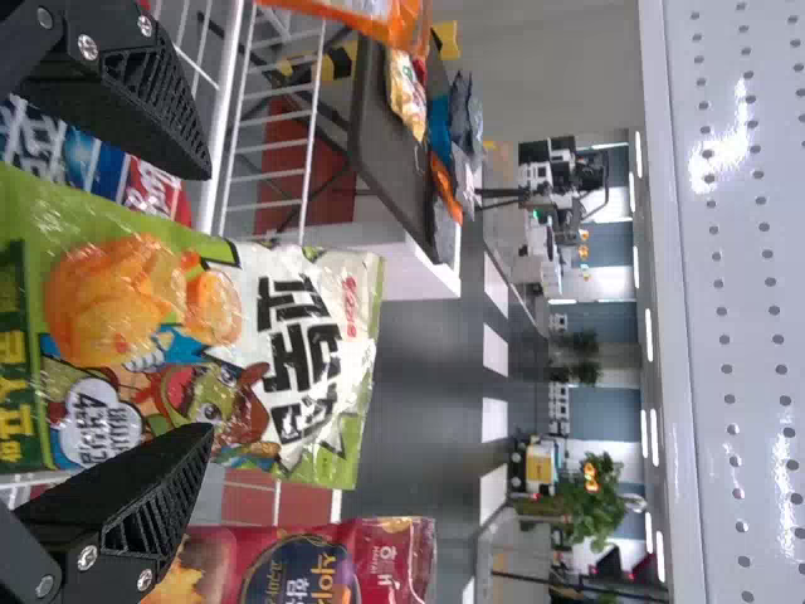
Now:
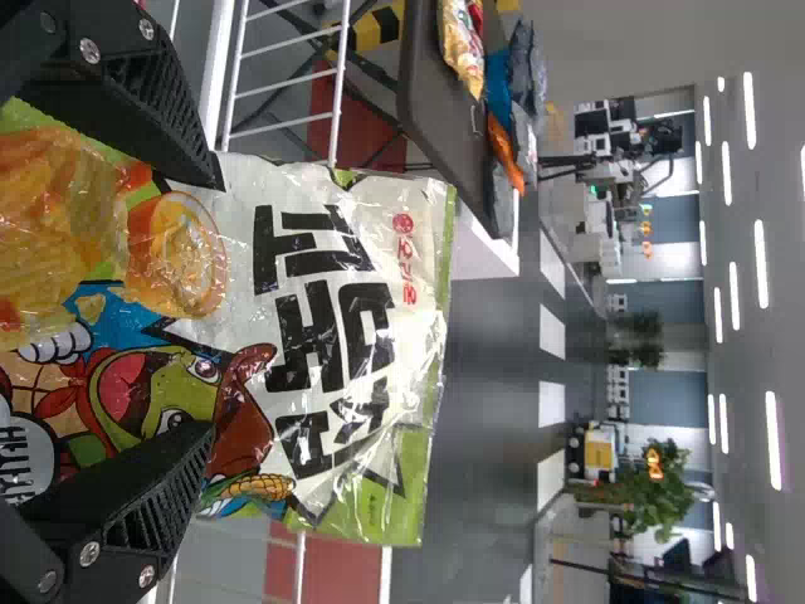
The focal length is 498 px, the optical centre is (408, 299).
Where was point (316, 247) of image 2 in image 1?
[294, 302]
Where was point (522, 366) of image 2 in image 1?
[466, 383]
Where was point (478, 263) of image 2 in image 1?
[422, 285]
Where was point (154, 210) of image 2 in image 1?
[200, 281]
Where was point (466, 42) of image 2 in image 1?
[409, 93]
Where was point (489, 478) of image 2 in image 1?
[434, 492]
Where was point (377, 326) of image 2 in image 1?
[331, 351]
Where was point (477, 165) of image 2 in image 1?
[419, 198]
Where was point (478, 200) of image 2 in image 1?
[420, 230]
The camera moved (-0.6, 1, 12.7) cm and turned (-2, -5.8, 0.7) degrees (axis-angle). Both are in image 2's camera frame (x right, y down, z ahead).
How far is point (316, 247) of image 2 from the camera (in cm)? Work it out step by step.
Match in image 1: (294, 302)
Lens distortion: small
Corrected for the turn = (294, 302) rotated by (2, 5.8, -0.7) degrees = (346, 286)
Parallax in y = 286 − 247 = 39 px
Pixels from centre = 286 − 299 = -13 px
Depth = (focal length × move down − pixels from centre × move ahead) ÷ parallax = (498 × 1 − (-13) × 12.7) ÷ 39 = (498 − (-165.1)) ÷ 39 = 663.1 ÷ 39 = 17.0 cm
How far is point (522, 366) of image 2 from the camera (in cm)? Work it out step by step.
Match in image 1: (466, 383)
Lens distortion: small
Corrected for the turn = (466, 383) rotated by (2, 5.8, -0.7) degrees = (518, 365)
Parallax in x = 518 − 522 = -4 px, too small to triangulate
Depth by eye ≈ 465.4 cm
